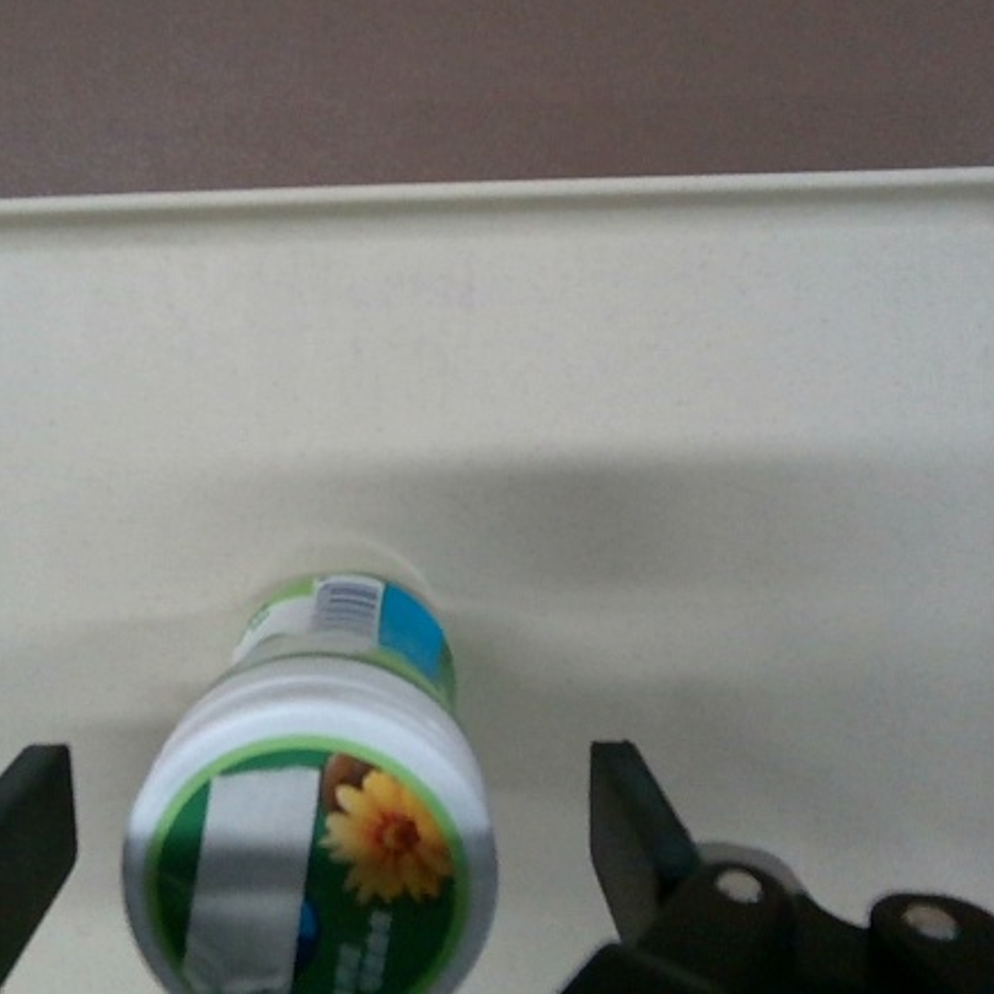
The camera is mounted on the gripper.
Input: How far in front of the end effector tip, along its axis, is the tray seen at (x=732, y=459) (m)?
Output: Around 0.053 meters to go.
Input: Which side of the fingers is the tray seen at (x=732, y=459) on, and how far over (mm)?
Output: Approximately 88 millimeters right.
